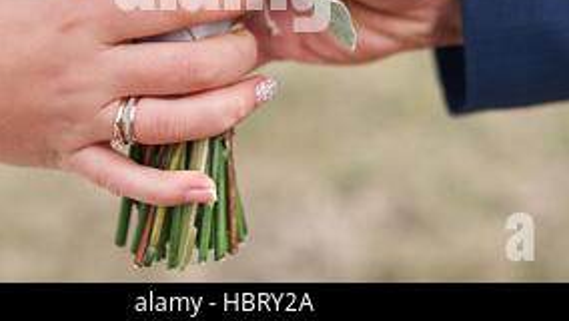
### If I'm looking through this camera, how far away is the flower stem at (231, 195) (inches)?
Roughly 21.0 inches

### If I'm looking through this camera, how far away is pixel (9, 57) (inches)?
Roughly 19.5 inches

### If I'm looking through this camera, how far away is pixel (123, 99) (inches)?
Roughly 19.8 inches

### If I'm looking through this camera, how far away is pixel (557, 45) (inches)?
Roughly 24.5 inches

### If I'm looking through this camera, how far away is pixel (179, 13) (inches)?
Roughly 19.4 inches

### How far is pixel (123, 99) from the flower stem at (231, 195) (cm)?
Roughly 6.9 centimetres

